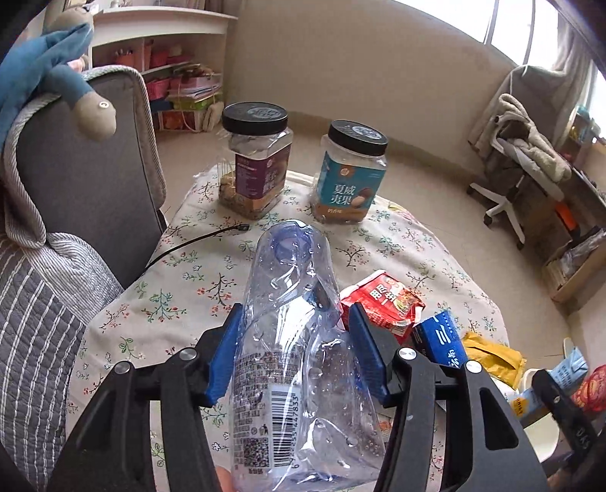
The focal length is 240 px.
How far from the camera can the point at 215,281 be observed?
28.9 centimetres

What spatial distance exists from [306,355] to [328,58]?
5.048ft

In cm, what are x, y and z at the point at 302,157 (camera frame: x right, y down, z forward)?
(-0.1, -45.2, 114.0)

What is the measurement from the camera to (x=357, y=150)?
30.4 centimetres

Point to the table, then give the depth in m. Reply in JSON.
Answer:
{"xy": [188, 281], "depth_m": 0.278}

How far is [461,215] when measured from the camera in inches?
42.20

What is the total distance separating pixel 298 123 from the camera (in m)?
1.433

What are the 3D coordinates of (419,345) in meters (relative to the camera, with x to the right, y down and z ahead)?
(0.147, 0.123, 0.250)

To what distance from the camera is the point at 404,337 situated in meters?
0.207

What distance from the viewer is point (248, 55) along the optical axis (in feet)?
3.549

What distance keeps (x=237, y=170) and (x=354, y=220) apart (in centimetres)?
21.1

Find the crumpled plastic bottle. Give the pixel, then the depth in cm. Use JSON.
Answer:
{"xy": [291, 342], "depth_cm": 9.1}

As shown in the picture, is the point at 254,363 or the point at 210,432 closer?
the point at 254,363

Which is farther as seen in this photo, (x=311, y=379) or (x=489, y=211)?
(x=489, y=211)

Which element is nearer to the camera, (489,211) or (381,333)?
(381,333)

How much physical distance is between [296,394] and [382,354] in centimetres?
3.5

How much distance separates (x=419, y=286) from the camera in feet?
1.127

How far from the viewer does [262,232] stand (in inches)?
13.98

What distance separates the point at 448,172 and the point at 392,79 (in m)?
0.770
